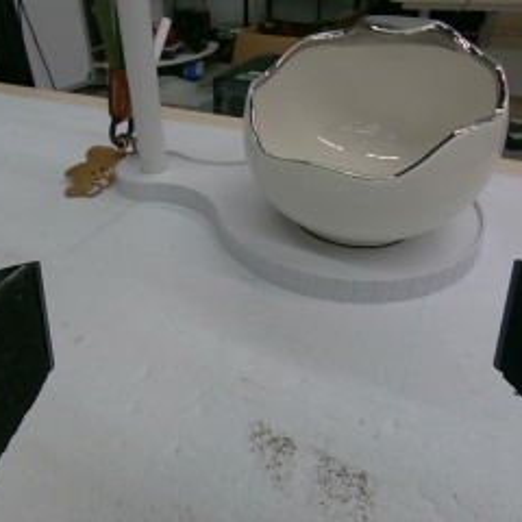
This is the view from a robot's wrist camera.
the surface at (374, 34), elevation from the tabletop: 4 inches.
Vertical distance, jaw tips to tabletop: 4 inches.
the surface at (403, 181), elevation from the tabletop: 3 inches.
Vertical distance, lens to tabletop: 7 inches.
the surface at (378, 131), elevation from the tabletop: 2 inches.
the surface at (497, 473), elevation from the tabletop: 0 inches.
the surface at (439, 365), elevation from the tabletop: 0 inches.
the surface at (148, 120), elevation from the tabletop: 2 inches.
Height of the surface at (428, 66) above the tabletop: 4 inches.
